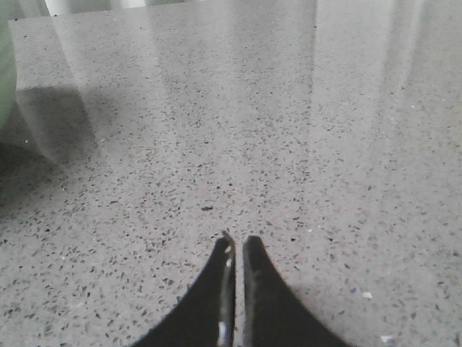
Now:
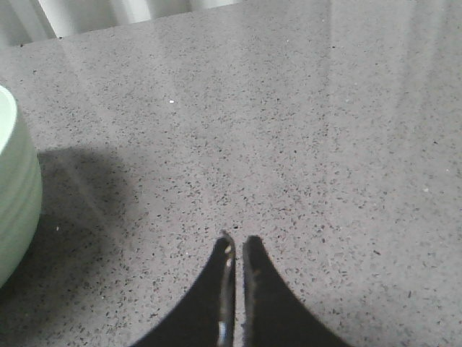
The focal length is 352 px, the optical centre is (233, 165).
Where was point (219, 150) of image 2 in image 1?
[198, 91]
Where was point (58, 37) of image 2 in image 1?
[52, 15]
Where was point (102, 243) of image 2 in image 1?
[70, 151]
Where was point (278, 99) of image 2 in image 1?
[259, 58]
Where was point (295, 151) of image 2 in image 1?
[271, 92]
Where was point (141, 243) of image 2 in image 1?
[109, 151]
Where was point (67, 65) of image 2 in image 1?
[58, 33]
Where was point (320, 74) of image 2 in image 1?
[301, 43]
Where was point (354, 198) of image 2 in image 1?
[323, 123]
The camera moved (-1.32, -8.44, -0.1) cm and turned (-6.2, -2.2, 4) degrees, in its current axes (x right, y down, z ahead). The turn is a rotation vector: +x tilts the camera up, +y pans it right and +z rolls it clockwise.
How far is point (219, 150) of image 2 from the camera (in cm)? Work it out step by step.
Same point in image 1: (198, 91)
Lens distortion: small
With the camera's turn undone = (198, 91) rotated by (6.2, 2.2, -4) degrees = (204, 53)
Shift in y = 53 - 150 = -97 px
Pixels from centre = 53 - 165 = -112 px
Depth = (focal length * move down - pixels from centre * move ahead) / shift = (352 * (-8.44) - (-112) * (-0.1)) / (-97) = (-2970.88 - 11.2) / (-97) = -2982.08 / (-97) = 30.7 cm
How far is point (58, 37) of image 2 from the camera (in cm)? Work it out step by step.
Same point in image 1: (52, 15)
Lens distortion: small
With the camera's turn undone = (52, 15) rotated by (6.2, 2.2, -4) degrees = (48, -15)
Shift in y = -15 - 37 = -52 px
Pixels from centre = -15 - 165 = -180 px
Depth = (focal length * move down - pixels from centre * move ahead) / shift = (352 * (-8.44) - (-180) * (-0.1)) / (-52) = (-2970.88 - 18) / (-52) = -2988.88 / (-52) = 57.5 cm
